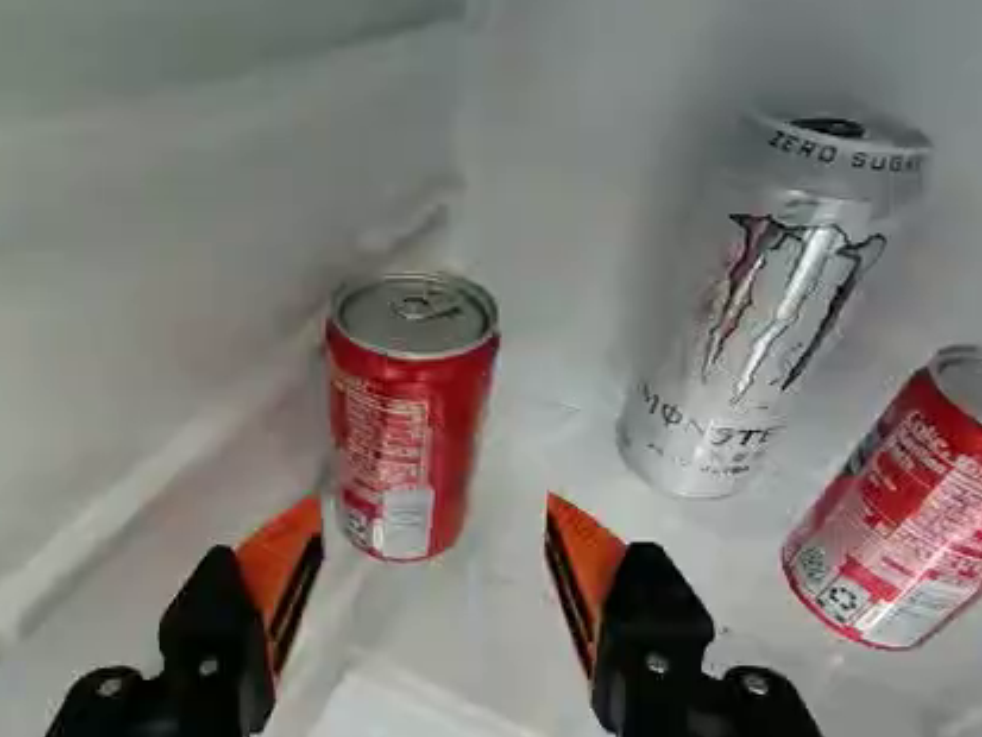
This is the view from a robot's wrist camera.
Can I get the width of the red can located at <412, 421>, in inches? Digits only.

2.0

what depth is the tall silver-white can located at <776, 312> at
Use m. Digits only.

0.195

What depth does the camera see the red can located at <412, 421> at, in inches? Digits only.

7.0

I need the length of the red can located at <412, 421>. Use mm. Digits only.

110

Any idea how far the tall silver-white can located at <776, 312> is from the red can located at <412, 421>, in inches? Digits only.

5.1

